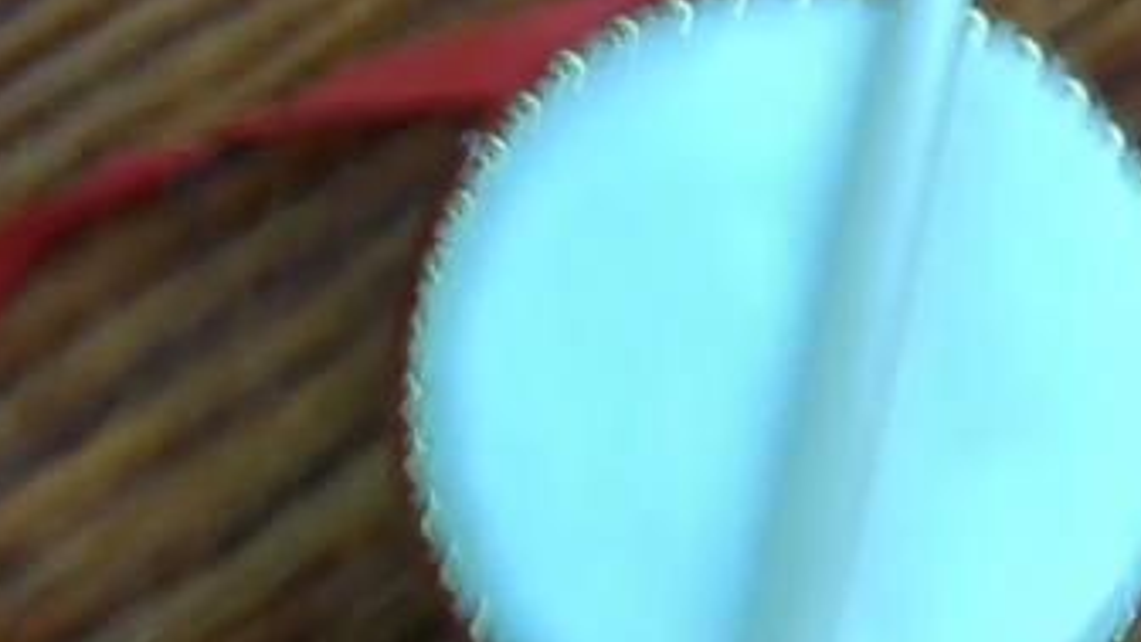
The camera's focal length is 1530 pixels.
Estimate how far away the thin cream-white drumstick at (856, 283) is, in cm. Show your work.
True size ≈ 1.8 cm
Edge pixels: (823, 276), (913, 297)
Size in pixels = √((913 − 823)² + (297 − 276)²) = 92 px
Depth = focal length × true size / size in pixels = 1530 × 1.8 / 92 = 29.9 cm
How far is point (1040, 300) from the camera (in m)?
0.302
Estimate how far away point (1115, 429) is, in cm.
30.3
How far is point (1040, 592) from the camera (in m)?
0.303
